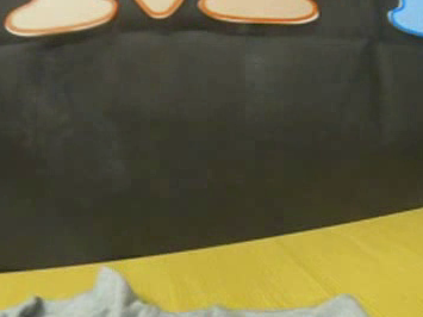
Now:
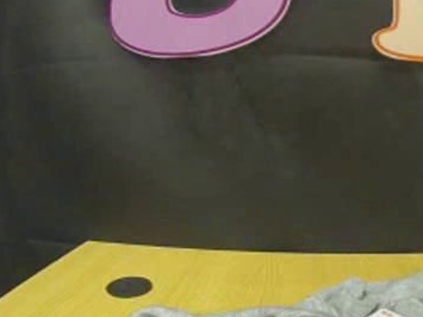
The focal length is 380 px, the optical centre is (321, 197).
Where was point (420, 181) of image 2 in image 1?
[92, 175]
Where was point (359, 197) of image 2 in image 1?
[33, 205]
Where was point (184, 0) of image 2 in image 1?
out of view
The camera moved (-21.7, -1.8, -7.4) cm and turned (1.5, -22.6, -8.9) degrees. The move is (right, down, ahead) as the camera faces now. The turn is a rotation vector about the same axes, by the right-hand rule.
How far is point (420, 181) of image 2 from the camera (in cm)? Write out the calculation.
Same point in image 1: (92, 175)
Lens distortion: too large to triangulate
Depth by eye: about 49.9 cm
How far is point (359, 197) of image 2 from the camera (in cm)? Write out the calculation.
Same point in image 1: (33, 205)
Lens distortion: too large to triangulate
Depth by eye: about 50.9 cm
